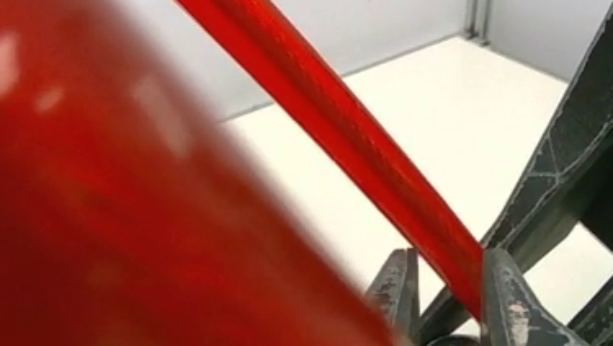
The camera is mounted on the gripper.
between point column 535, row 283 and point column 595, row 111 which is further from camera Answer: Point column 535, row 283 is deeper.
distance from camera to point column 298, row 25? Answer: Close to 0.862 meters.
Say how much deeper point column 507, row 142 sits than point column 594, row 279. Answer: It's 0.193 meters deeper.
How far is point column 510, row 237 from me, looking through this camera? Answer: That's 0.175 meters.
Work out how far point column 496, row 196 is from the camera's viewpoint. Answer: The camera is 0.679 meters from point column 496, row 196.
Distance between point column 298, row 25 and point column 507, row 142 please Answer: About 0.287 meters apart.
